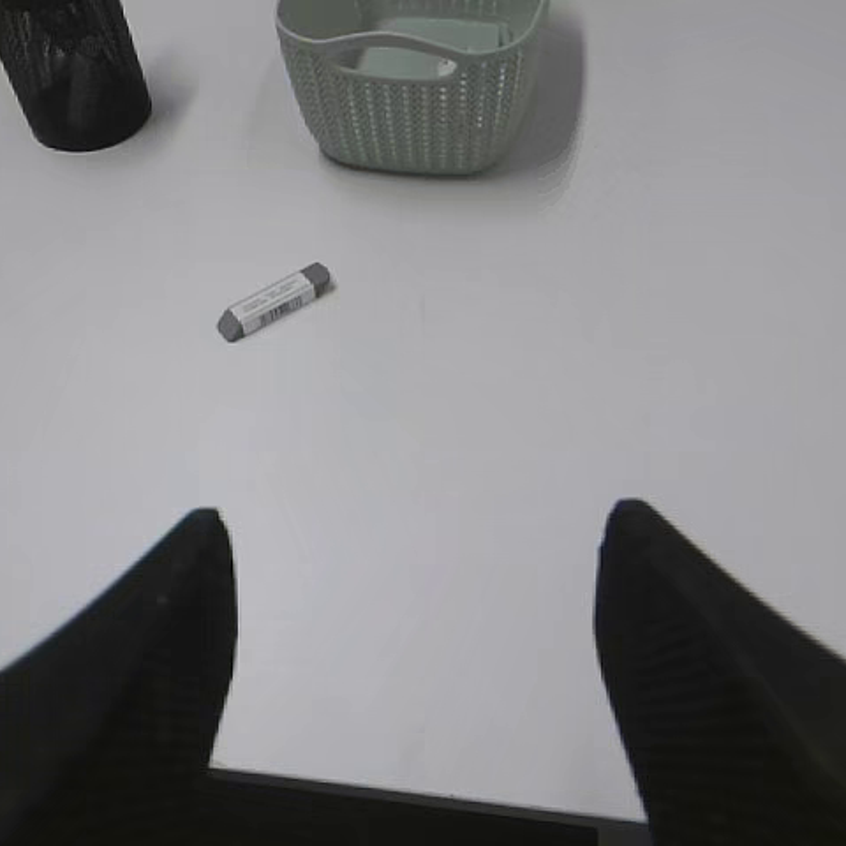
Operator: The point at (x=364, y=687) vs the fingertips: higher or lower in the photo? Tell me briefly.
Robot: In the photo, the point at (x=364, y=687) appears lower than the fingertips.
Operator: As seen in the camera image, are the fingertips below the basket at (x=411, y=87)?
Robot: Yes.
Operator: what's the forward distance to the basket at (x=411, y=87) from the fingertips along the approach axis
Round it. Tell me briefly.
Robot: 39 centimetres from the fingertips.
